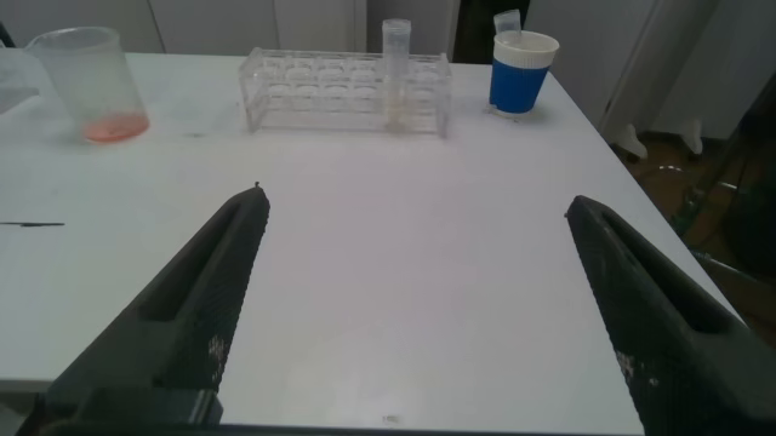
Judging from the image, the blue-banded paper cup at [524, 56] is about 104 mm long.
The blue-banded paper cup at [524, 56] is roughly 62 mm across.
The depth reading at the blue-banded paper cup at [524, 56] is 458 mm.
